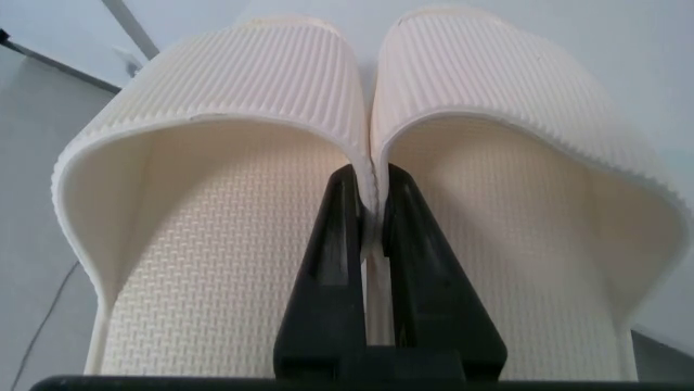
Q1. Let me know the depth of the spot at pixel x=553, y=34. Answer in centimetres.
A1. Approximately 25.8 cm.

Q2. Is the separation between the spot at pixel x=87, y=289 and the camera under 38 cm?
A2. No.

Q3. Tell me how far it is between the spot at pixel x=78, y=276 and the spot at pixel x=553, y=34. Answer in centimetres.
A3. Somewhere around 117.2 cm.

Q4. If I'm looking through this camera, how far away is the spot at pixel x=78, y=276, in centimetres?
A4. Its depth is about 95.6 cm.

